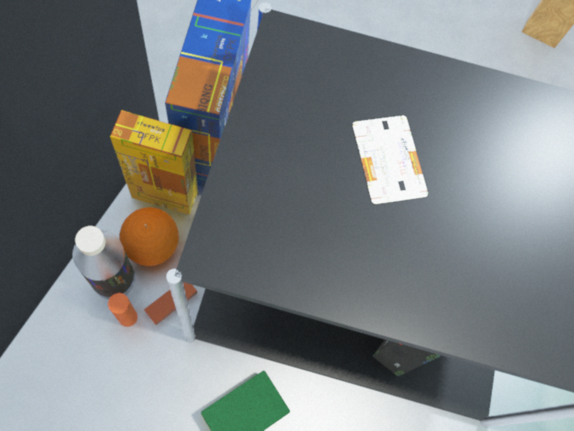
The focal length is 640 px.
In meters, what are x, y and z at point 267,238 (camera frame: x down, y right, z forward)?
(0.020, -0.017, 0.567)

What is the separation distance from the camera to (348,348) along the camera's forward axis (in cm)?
83.1

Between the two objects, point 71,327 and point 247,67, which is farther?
point 71,327

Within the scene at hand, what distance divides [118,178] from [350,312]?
49.17 inches

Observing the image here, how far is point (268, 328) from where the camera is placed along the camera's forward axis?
83.0cm

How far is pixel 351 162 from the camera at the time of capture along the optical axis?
23.70 inches

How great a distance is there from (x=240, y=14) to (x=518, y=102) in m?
0.334

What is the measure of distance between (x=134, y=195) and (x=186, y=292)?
15.6cm

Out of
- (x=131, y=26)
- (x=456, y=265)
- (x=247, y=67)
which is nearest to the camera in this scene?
(x=456, y=265)

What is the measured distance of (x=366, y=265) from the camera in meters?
0.567

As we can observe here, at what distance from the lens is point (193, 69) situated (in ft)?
2.368

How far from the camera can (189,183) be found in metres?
0.811

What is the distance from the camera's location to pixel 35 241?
1411mm

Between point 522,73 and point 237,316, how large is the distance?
5.039 ft

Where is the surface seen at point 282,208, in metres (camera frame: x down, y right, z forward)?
(-0.007, -0.004, 0.579)

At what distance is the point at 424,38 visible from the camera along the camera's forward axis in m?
2.020

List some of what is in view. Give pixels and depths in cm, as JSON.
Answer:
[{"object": "sponge", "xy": [248, 407], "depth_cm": 76.6}, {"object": "card", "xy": [389, 160], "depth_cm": 60.6}, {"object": "bottle", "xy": [103, 262], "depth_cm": 71.7}, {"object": "cylinder", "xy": [122, 309], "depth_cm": 75.1}]

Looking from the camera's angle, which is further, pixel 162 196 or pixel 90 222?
pixel 90 222
